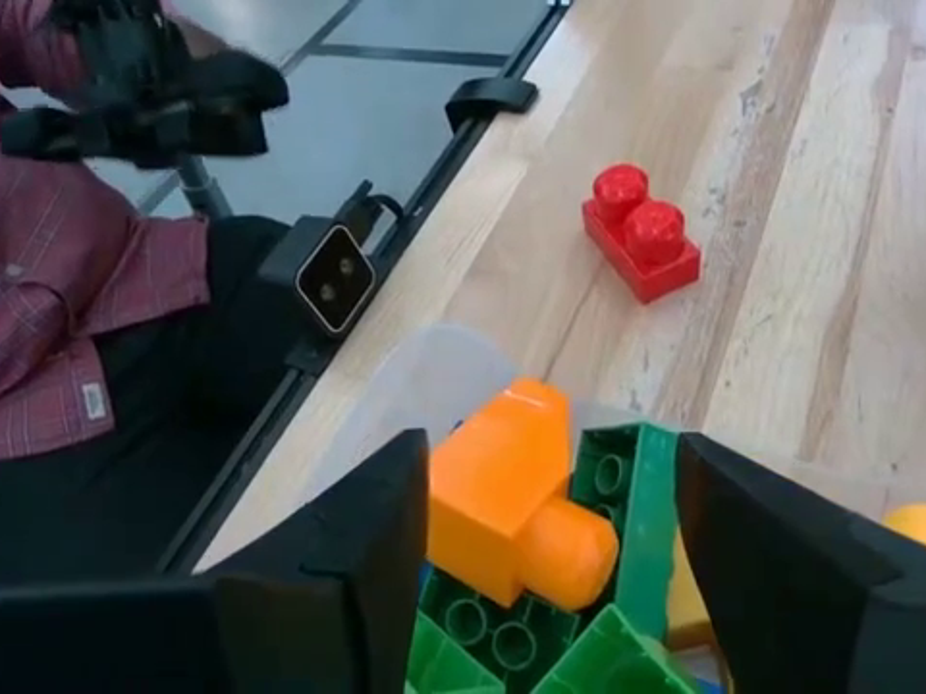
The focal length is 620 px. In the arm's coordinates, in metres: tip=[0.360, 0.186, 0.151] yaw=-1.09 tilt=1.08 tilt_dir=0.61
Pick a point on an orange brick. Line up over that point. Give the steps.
Orange brick: pixel (516, 513)
Going straight down, the gripper lands at: (605, 597)
Error right in the picture ≈ -0.021 m
Error up in the picture ≈ 0.019 m
Picture right, in the arm's axes = (cos(yaw), sin(yaw)) = (cos(-1.09), sin(-1.09)) = (0.462, -0.887)
Picture up, in the arm's axes = (-sin(yaw), cos(yaw)) = (0.887, 0.462)
Move = error right × picture right + error up × picture up = -0.021 × (0.462, -0.887) + 0.019 × (0.887, 0.462) = (0.007, 0.027) m
New position = tip + move = (0.360, 0.186) + (0.007, 0.027) = (0.367, 0.213) m
Distance to move = √(0.007² + 0.027²) = 0.028 m
Lined up already (within 0.02 m)? 0.028 ≥ 0.02, so no
